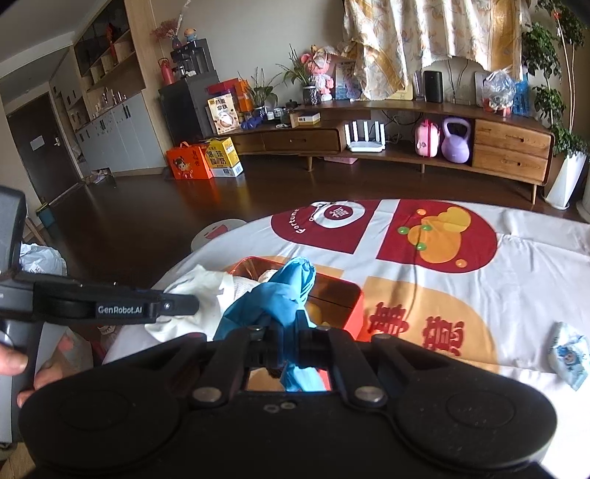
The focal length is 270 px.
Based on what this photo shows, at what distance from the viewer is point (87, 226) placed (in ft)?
7.230

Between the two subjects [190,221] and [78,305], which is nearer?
[78,305]

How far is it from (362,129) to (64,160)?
15.815ft

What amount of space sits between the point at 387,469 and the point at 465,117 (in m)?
1.683

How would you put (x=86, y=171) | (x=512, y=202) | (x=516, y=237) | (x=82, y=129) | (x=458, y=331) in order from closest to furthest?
(x=458, y=331)
(x=516, y=237)
(x=512, y=202)
(x=82, y=129)
(x=86, y=171)

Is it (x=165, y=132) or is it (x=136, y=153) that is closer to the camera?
(x=165, y=132)

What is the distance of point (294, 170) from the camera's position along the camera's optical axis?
1.994 metres

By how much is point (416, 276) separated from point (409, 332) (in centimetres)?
10.2

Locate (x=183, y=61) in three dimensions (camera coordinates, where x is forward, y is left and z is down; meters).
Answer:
(1.894, 0.949, -1.698)

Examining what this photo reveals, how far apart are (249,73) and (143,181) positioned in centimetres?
170.0

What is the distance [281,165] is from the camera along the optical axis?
2119mm

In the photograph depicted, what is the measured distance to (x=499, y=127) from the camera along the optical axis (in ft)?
3.437

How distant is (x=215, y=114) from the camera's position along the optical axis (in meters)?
1.950

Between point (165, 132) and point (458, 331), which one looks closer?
point (458, 331)

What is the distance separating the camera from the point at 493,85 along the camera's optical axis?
39.69 inches

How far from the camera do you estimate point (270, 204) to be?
5.511ft

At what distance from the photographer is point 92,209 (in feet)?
8.394

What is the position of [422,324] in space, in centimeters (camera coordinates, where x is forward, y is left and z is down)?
(31.8, -17.2, 9.4)

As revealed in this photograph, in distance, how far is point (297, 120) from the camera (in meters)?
1.698

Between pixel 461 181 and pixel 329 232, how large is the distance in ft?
4.642

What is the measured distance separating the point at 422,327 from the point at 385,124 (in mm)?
1740

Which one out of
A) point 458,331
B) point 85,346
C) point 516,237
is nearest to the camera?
point 458,331

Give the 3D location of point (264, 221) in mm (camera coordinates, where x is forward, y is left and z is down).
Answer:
(585, 53, -63)
